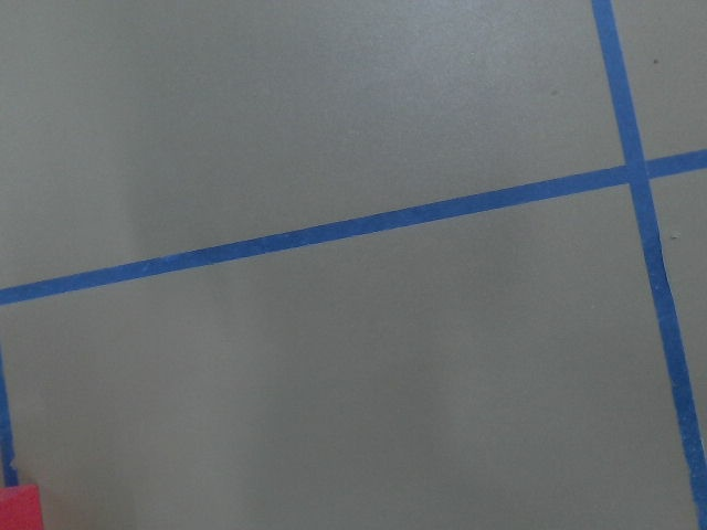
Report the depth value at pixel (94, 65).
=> approx. 318 mm
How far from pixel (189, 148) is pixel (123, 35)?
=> approx. 85 mm
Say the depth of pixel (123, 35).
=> approx. 316 mm
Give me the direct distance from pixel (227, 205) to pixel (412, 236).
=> approx. 112 mm
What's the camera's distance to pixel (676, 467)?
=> approx. 267 mm
